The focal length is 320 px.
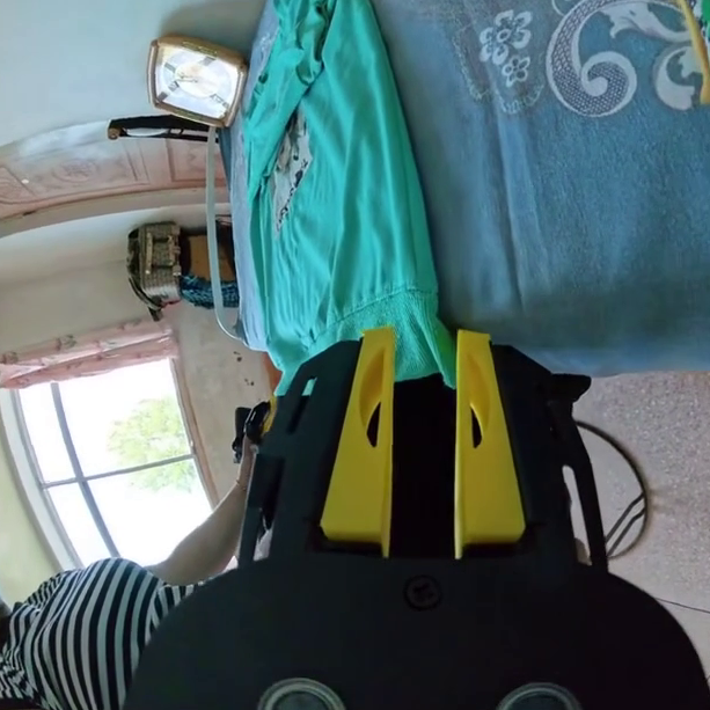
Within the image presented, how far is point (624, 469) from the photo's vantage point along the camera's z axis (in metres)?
0.53

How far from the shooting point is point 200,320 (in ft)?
10.23

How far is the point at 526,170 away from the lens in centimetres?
12.7

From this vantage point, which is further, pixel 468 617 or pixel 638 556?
pixel 638 556

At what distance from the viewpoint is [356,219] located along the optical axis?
0.27 m

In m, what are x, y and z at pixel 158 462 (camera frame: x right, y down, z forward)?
(-2.214, 1.169, 3.201)

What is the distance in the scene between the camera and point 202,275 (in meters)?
2.51

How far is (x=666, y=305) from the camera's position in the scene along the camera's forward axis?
8.4 centimetres

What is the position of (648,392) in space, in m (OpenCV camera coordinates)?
(0.569, 0.082, 0.462)

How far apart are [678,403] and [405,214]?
24.94 inches

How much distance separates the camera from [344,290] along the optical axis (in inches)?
11.83

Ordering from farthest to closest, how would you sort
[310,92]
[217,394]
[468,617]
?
[217,394], [310,92], [468,617]

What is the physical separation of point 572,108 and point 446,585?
0.18 meters

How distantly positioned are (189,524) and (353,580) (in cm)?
428.8

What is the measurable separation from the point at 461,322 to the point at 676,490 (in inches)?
27.57

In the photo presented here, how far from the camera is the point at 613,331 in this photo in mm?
110

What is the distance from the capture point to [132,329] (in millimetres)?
2776

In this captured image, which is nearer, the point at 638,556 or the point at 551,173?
the point at 551,173

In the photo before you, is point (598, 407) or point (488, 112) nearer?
point (488, 112)

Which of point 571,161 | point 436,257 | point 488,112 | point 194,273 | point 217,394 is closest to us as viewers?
point 571,161

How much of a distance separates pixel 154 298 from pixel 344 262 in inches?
107.96

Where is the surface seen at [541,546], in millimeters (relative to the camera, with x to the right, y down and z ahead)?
(35, 39, 50)

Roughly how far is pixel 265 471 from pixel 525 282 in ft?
0.47
